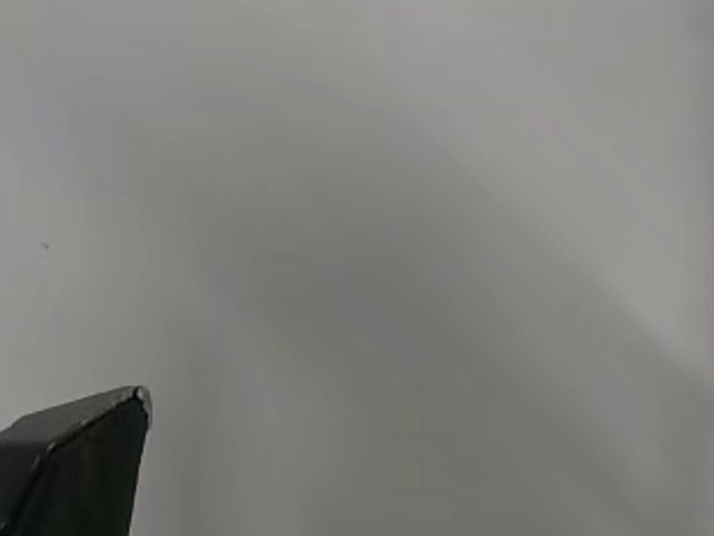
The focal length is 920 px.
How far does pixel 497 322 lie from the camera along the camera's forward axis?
153 millimetres

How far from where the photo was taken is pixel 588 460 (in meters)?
0.142

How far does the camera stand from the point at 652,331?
0.490 ft

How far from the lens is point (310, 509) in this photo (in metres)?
0.143

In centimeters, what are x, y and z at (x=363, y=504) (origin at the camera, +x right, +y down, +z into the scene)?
(0.1, 3.8, 14.3)

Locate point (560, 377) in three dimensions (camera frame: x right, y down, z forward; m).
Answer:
(0.033, 0.018, 0.148)

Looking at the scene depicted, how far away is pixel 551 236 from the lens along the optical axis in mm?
157

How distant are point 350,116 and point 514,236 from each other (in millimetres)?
38

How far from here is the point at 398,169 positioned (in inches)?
6.49

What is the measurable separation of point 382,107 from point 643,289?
2.23 inches

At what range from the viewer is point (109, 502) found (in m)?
0.088

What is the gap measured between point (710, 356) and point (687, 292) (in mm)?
12

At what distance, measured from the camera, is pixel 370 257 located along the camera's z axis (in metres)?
0.160

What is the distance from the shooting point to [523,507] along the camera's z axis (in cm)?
14.1

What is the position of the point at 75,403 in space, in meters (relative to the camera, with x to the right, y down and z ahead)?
(-0.028, 0.014, 0.092)
